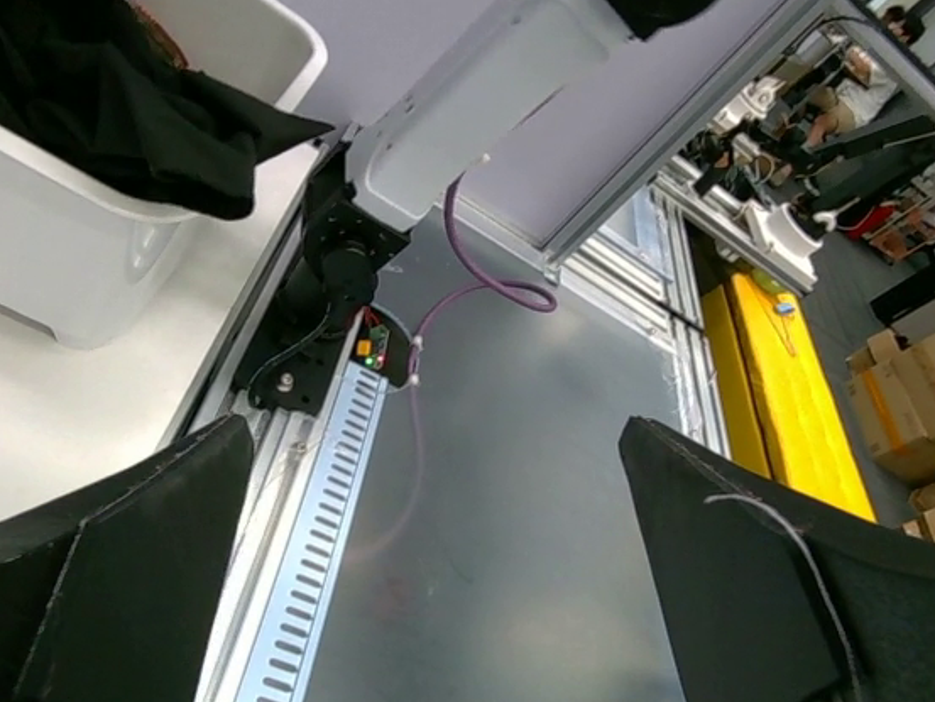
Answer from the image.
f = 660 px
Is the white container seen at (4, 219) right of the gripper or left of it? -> Left.
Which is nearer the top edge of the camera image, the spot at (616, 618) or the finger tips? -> The finger tips.
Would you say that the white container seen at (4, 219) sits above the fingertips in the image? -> Yes.
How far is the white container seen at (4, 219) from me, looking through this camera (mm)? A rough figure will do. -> Around 336 mm.
